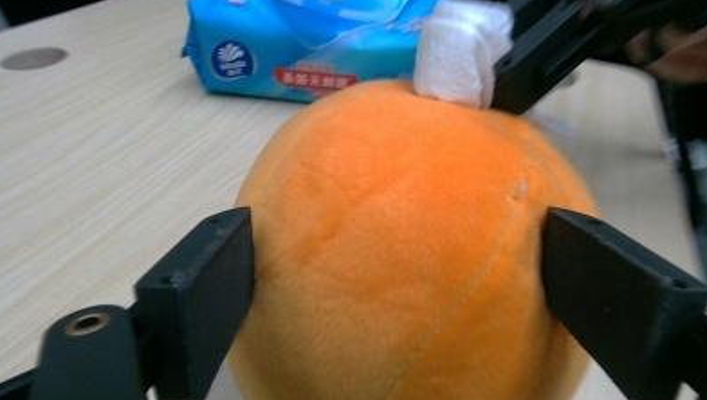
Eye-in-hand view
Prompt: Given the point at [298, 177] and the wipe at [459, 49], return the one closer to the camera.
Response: the point at [298, 177]

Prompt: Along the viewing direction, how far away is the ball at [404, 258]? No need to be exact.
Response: roughly 77 mm

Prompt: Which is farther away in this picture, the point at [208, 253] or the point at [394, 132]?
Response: the point at [394, 132]

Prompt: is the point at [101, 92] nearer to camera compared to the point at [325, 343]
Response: nope

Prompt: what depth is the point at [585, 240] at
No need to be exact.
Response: roughly 76 mm

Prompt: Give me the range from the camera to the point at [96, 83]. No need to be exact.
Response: roughly 323 mm

